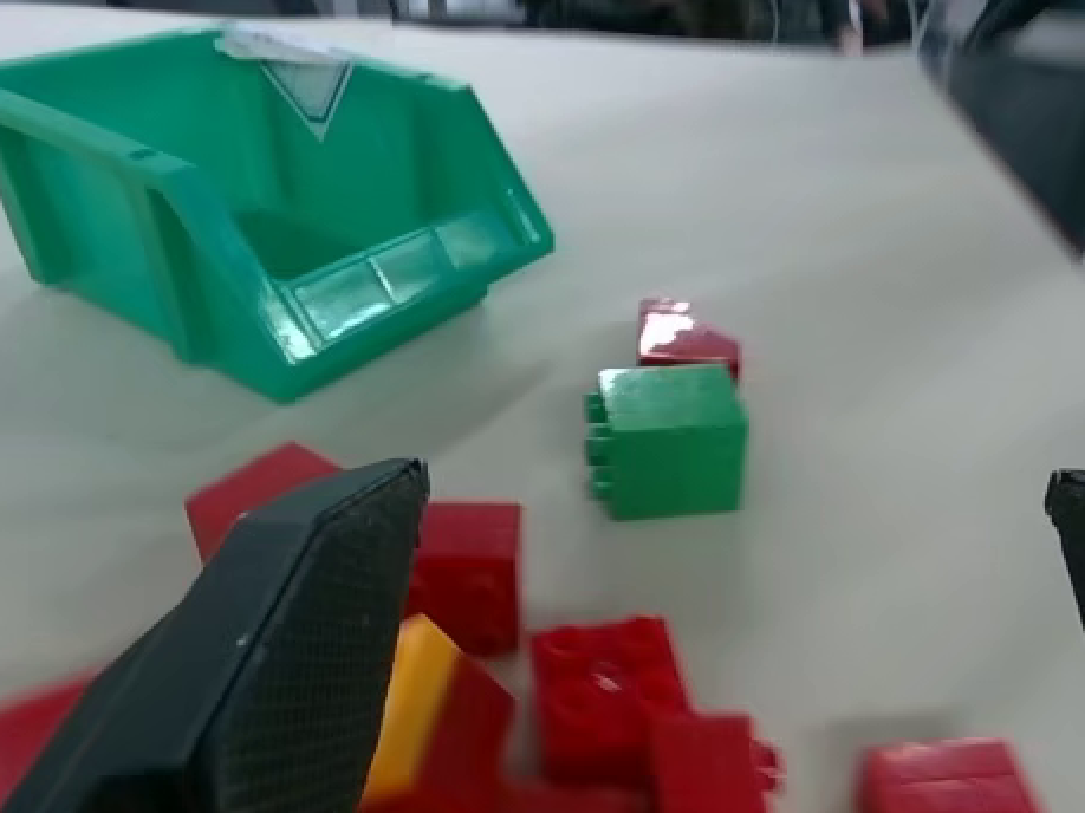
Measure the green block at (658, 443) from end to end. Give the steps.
True size ~ 4.5 cm
Endpoints: (587, 443), (745, 443)
Apparent size = 745 - 587 = 158 px
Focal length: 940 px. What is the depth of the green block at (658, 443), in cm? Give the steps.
Depth = focal length * true size / apparent size = 940 * 4.5 / 158 = 26.8 cm
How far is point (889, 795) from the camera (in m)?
0.182
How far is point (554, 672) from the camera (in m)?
0.198
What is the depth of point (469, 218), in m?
0.353
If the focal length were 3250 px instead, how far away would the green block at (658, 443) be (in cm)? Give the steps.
Depth = focal length * true size / apparent size = 3250 * 4.5 / 158 = 92.6 cm
